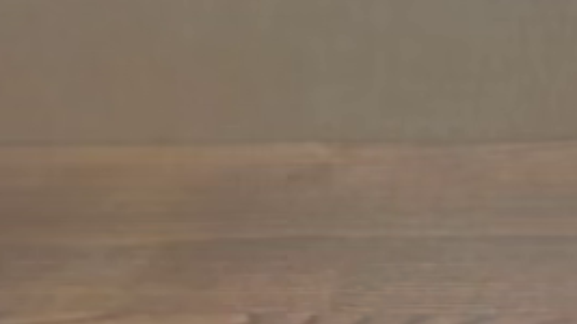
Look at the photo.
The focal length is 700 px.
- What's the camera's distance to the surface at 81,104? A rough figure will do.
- From the viewpoint of this photo, the surface at 81,104 is 25 inches away.
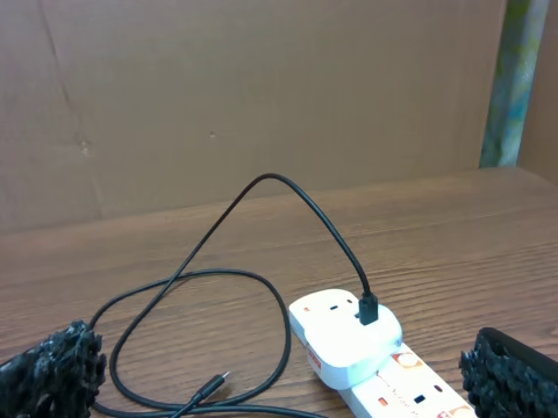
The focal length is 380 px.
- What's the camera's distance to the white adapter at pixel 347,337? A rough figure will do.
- From the viewpoint of this photo, the white adapter at pixel 347,337 is 11 inches away.
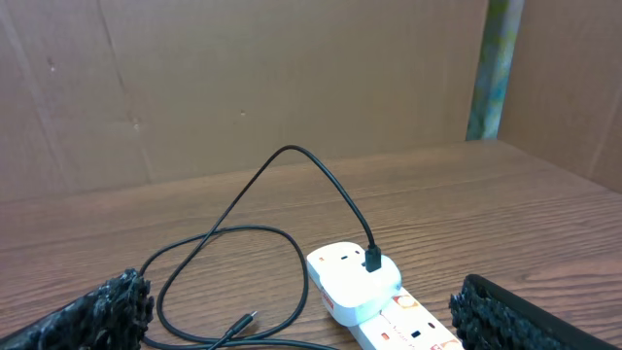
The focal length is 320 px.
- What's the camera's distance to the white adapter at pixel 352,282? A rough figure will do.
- From the viewpoint of this photo, the white adapter at pixel 352,282 is 11 inches away.
